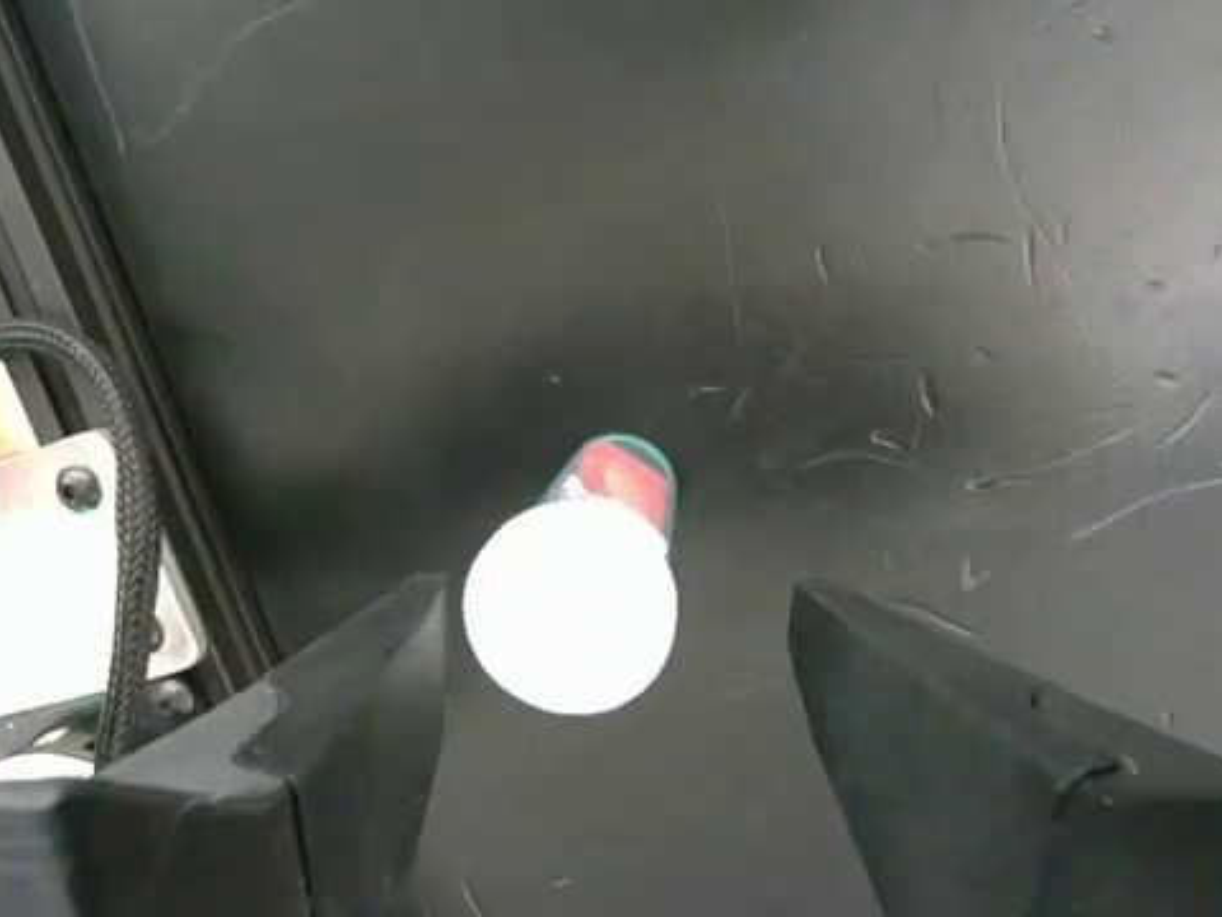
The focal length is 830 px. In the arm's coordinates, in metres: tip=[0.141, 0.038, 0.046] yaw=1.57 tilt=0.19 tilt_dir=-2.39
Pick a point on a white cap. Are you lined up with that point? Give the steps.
White cap: at (568, 589)
Going straight down, the gripper lands at: (625, 609)
Error right in the image ≈ -0.008 m
Error up in the image ≈ 0.003 m
Image right, in the arm's axes = (cos(yaw), sin(yaw)) = (cos(1.57), sin(1.57)) = (0.001, 1.000)
Image up, in the arm's axes = (-sin(yaw), cos(yaw)) = (-1.000, 0.001)
Move = error right · image right + error up · image up = -0.008 · (0.001, 1.000) + 0.003 · (-1.000, 0.001) = (-0.003, -0.008) m
New position = tip + move = (0.141, 0.038) + (-0.003, -0.008) = (0.138, 0.030) m
Length of the move = √((-0.003)² + (-0.008)²) = 0.009 m
Lined up (within 0.02 m)? 0.009 < 0.02, so yes
